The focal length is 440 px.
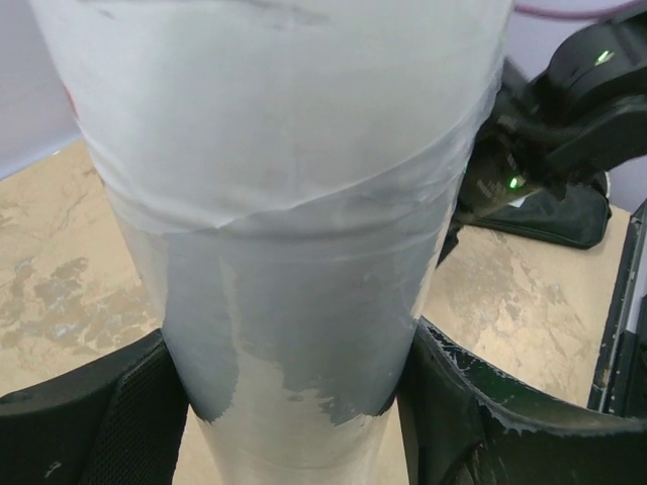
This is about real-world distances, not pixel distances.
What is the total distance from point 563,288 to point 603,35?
0.34 meters

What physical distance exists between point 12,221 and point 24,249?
50 millimetres

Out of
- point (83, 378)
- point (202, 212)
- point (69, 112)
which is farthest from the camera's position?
point (69, 112)

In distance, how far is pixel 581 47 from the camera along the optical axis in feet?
0.81

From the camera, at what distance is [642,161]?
0.61m

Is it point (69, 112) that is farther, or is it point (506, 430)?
point (69, 112)

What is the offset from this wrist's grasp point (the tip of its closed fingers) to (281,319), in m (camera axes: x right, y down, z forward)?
(-0.002, -0.013, -0.071)

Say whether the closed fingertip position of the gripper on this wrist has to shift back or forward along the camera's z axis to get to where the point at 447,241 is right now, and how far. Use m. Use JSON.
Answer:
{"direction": "forward", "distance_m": 0.222}

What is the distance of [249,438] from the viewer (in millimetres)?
107

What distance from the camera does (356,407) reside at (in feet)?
0.34

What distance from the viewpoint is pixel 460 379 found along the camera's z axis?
0.09 m

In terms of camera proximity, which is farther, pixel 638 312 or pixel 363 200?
pixel 638 312

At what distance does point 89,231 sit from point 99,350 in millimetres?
158

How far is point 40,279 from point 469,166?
17.10 inches

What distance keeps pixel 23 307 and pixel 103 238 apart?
0.11m

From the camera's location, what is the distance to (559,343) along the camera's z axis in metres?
0.46

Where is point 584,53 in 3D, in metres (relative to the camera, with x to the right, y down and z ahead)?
(0.147, -0.107, 0.241)

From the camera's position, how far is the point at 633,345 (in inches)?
18.01

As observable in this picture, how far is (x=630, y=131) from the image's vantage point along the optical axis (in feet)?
0.72

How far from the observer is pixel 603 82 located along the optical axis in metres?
0.22

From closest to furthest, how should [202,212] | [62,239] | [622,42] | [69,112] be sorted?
[202,212]
[622,42]
[62,239]
[69,112]

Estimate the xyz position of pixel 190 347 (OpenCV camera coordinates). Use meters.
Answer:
(-0.028, 0.022, 0.091)

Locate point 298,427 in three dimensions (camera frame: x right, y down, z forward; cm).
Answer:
(-0.6, 4.4, 10.2)

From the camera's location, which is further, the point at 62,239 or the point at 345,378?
the point at 62,239

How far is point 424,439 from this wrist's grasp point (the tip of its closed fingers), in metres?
0.05

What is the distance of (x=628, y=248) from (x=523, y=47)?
12.20 inches

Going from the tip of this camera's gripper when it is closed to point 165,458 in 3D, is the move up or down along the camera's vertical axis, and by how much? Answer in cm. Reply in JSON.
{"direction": "down", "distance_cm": 3.2}
